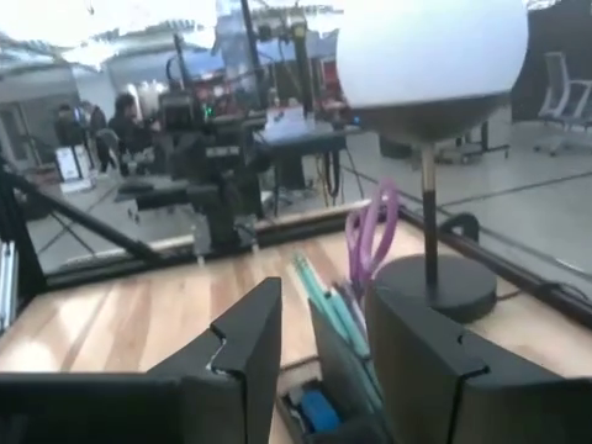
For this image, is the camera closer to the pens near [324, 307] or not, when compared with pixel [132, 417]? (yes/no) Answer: No
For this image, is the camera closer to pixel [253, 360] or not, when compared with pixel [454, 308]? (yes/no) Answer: Yes
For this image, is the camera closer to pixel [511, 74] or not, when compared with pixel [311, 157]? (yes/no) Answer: Yes
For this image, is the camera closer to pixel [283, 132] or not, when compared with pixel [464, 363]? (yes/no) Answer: No
